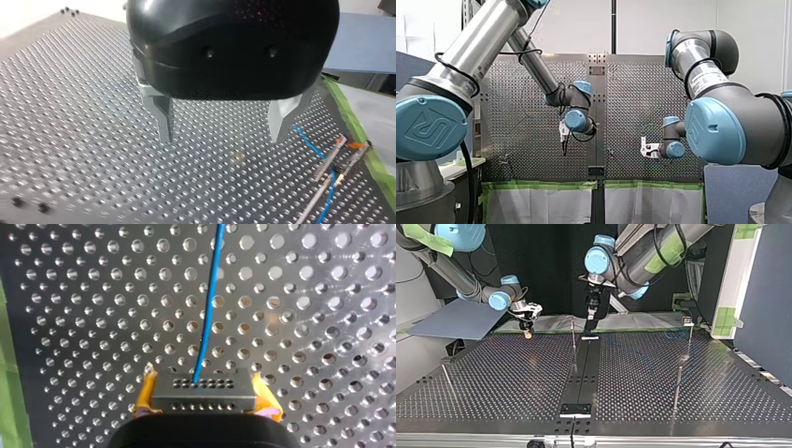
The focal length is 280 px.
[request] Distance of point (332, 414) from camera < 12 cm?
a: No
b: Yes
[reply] a
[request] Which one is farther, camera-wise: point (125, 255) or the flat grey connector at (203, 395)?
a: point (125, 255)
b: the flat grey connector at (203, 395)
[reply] a
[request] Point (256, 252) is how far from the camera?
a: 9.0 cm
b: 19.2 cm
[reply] b
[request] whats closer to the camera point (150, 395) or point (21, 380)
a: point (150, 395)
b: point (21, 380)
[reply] a
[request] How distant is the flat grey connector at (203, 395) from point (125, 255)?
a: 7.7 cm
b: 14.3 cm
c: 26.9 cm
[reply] b
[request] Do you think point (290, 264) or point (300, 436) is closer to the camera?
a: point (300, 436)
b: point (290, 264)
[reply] b
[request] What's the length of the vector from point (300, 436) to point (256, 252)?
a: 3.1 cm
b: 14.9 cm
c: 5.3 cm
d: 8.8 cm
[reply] b
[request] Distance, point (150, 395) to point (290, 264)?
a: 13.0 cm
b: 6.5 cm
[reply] a
